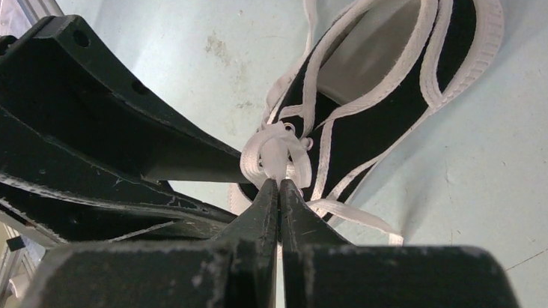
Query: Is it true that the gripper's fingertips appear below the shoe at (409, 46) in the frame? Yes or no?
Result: Yes.
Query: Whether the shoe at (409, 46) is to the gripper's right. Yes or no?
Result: yes
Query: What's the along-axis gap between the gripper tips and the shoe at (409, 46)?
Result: Still 3.8 cm.
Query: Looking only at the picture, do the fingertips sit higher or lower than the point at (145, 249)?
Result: The fingertips are higher in the picture.
